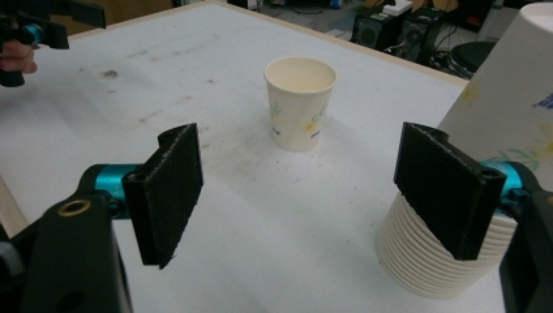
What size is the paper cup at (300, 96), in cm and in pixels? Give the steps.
Physical size: about 9.9 cm
Endpoints: (300, 56), (300, 150)
Size in the image = 150 - 56 = 94 px
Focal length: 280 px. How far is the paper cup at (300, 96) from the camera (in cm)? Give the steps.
Distance = focal length * physical size / size in the image = 280 * 9.9 / 94 = 29.5 cm
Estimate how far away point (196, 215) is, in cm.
25.0
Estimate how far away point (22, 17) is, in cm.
26.4
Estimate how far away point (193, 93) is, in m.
0.395
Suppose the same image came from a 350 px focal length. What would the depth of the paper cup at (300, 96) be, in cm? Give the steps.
Distance = focal length * physical size / size in the image = 350 * 9.9 / 94 = 36.9 cm
